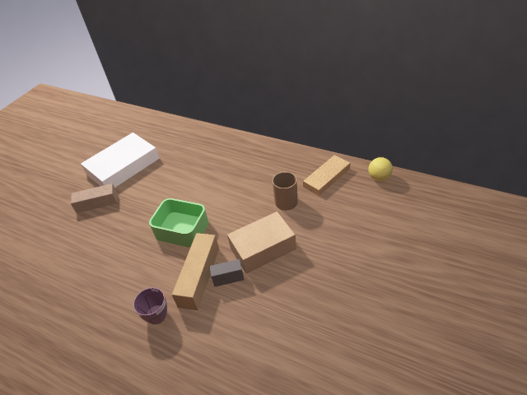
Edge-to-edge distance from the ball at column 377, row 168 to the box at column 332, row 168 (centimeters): 4.9
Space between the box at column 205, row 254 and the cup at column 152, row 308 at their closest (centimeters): 1.3
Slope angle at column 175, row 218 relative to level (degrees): 0
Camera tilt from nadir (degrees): 44
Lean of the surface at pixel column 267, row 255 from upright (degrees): 0
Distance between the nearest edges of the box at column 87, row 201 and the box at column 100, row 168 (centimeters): 1.2
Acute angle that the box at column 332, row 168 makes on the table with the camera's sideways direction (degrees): 46
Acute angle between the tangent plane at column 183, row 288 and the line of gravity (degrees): 90
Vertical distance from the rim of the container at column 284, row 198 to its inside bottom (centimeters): 7.1
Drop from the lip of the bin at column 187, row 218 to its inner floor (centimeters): 4.4
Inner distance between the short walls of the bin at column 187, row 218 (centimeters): 10.3
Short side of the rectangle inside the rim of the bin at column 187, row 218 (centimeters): 8.2
